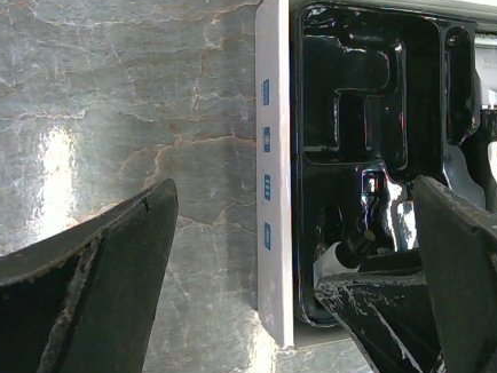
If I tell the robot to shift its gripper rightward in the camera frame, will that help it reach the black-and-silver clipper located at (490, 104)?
yes
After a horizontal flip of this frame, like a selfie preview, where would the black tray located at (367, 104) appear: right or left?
left
